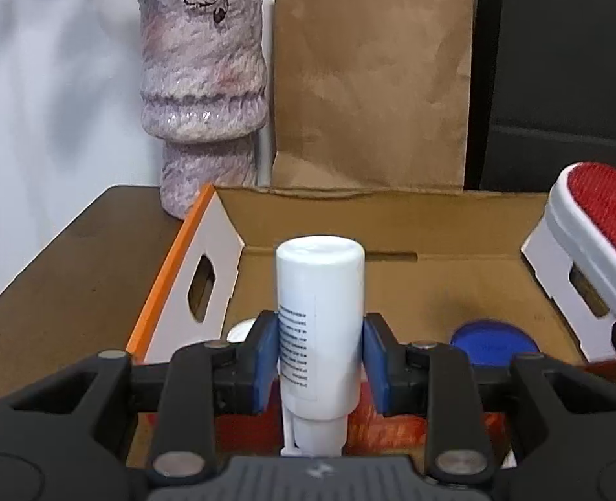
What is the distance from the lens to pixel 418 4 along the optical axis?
41.7cm

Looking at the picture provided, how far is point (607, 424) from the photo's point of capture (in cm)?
6.3

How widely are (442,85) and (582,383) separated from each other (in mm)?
415

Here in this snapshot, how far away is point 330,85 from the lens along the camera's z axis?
468 mm

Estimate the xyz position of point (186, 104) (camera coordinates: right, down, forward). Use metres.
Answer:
(-0.114, -0.134, 0.425)

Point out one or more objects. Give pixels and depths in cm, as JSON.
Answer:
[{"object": "white bottle", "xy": [320, 323], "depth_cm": 13.7}, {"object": "blue lid", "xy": [494, 345], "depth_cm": 31.3}, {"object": "brown table", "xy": [54, 265], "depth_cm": 42.2}]

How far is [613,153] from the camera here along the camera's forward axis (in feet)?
1.35

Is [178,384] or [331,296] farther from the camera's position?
[331,296]

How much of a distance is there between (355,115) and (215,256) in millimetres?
207

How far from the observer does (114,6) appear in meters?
0.50

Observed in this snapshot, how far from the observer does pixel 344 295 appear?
0.14m

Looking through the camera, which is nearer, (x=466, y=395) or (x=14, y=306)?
(x=466, y=395)

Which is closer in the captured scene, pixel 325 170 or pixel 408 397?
pixel 408 397

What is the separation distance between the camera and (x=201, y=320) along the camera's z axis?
323mm

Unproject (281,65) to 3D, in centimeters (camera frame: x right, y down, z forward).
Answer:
(-2.8, -19.3, 48.1)

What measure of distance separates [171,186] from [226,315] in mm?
189

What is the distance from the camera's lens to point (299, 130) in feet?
1.65

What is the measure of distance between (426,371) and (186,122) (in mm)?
384
